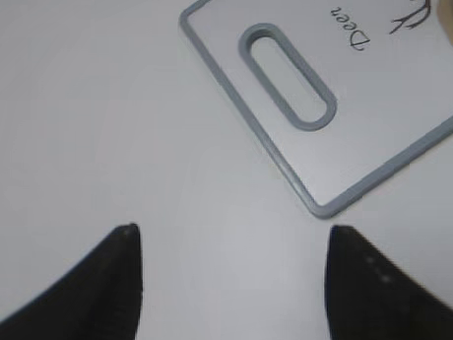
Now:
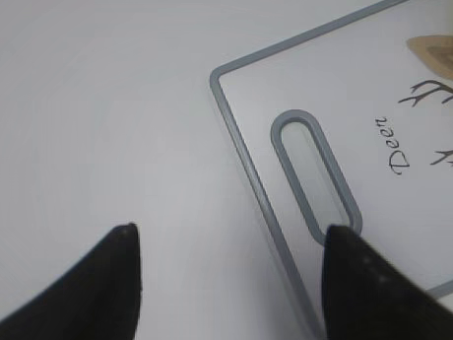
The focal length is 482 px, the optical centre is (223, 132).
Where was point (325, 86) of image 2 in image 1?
out of view
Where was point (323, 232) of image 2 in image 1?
[303, 119]
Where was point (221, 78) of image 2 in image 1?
[188, 18]
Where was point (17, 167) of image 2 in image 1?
[35, 136]
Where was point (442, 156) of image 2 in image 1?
[399, 23]
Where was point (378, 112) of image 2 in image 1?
[332, 5]
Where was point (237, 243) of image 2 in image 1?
[228, 150]
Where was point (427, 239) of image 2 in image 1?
[402, 98]
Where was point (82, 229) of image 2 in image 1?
[94, 172]
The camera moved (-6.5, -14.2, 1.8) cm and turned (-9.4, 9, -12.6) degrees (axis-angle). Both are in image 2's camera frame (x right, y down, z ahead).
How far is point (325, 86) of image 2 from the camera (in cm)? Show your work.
Same point in image 1: out of view, so can't triangulate
Depth by eye ≈ 38.6 cm
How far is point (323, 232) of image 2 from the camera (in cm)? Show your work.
Same point in image 1: (303, 119)
Lens distortion: small
Without the rotation = (303, 119) rotated by (9.4, -9, 12.6) degrees = (237, 50)
Disparity in y = 50 − 232 = -182 px
Pixels from centre = 50 − 132 = -82 px
Depth = (focal length × move down − pixels from centre × move ahead) ÷ disparity = (482 × (-14.2) − (-82) × 1.8) ÷ (-182) = (-6844.4 − (-147.6)) ÷ (-182) = -6696.8 ÷ (-182) = 36.8 cm
